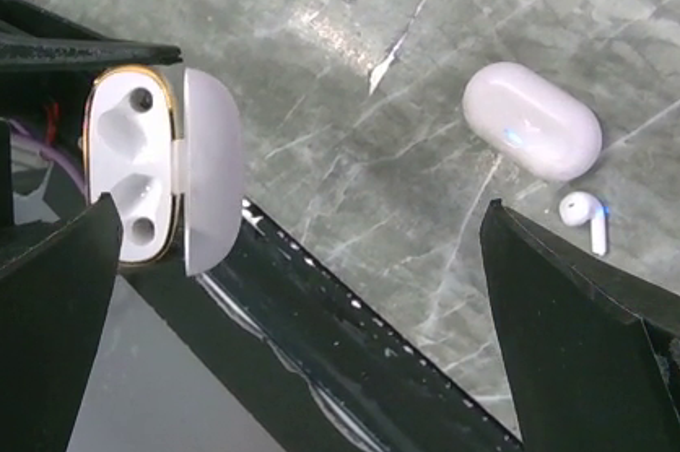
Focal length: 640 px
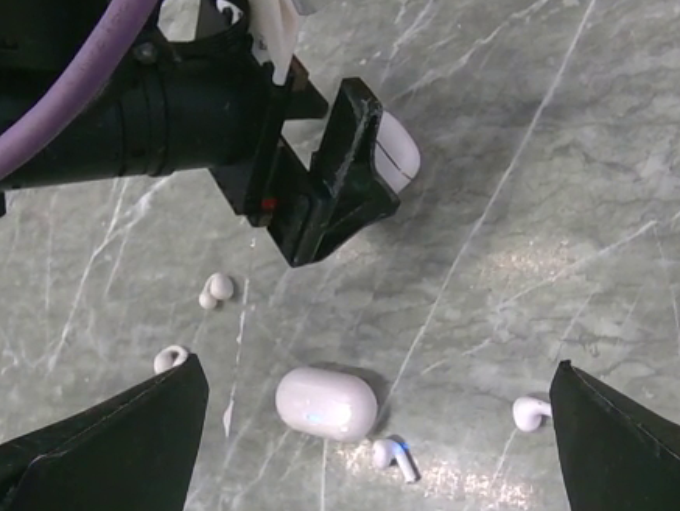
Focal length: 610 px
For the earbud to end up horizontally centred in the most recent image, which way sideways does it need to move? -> right
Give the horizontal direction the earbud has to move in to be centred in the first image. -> left
